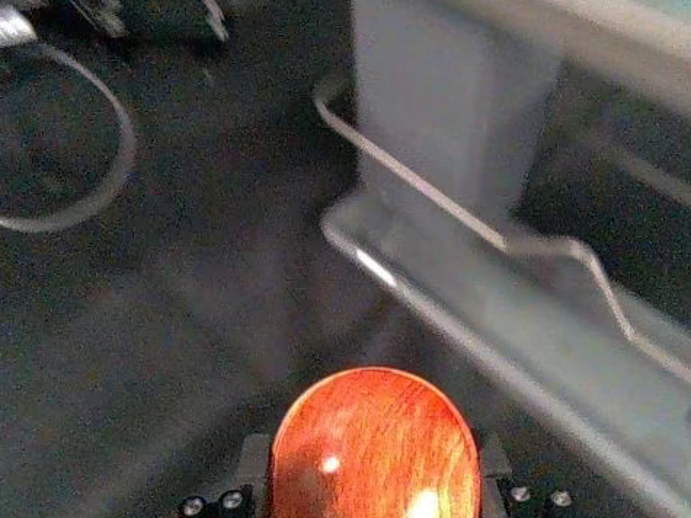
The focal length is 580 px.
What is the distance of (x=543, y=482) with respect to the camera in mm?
224

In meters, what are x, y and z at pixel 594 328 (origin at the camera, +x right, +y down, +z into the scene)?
(0.105, 0.029, 0.245)

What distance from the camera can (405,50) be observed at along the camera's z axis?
0.185 m

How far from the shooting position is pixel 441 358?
252mm

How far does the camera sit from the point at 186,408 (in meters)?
0.248

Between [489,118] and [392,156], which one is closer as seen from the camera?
[489,118]

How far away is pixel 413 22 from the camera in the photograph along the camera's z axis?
0.574 feet

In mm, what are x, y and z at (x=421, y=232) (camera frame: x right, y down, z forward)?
(36, -13, 277)

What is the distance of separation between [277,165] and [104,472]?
0.576 ft

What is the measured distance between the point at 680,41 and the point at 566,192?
202 millimetres

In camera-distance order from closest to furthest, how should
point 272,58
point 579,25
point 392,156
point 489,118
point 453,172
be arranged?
point 579,25, point 489,118, point 453,172, point 392,156, point 272,58

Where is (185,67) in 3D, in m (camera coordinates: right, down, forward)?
(-0.107, -0.128, 0.377)

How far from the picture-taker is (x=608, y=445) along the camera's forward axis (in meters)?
0.221

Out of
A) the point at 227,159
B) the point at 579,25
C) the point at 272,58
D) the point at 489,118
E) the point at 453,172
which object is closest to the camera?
the point at 579,25

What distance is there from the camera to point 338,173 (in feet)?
1.028

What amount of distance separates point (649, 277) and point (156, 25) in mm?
252

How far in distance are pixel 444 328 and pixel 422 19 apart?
13.1 centimetres

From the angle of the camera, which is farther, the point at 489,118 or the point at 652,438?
the point at 652,438

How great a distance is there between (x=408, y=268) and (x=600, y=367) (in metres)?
0.090

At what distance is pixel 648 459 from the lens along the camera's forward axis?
0.711 feet

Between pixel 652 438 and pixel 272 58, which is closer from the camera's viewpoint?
pixel 652 438

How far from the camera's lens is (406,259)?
27.0 centimetres

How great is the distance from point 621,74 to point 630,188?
0.206m
